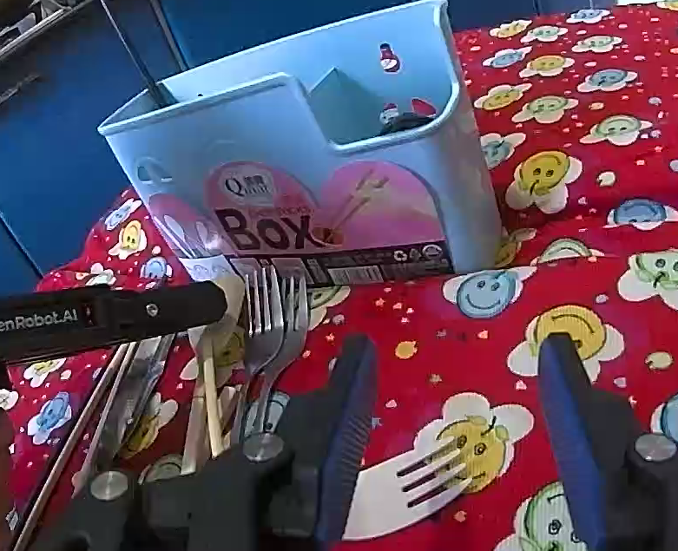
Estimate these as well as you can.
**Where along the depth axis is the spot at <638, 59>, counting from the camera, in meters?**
0.314 meters.

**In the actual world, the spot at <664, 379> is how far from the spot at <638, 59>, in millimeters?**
275 millimeters.

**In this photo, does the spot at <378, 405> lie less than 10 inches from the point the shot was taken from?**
Yes.

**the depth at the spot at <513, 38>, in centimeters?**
41.7 centimeters.

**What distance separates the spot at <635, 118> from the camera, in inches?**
10.2 inches.

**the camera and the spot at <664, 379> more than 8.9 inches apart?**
No.

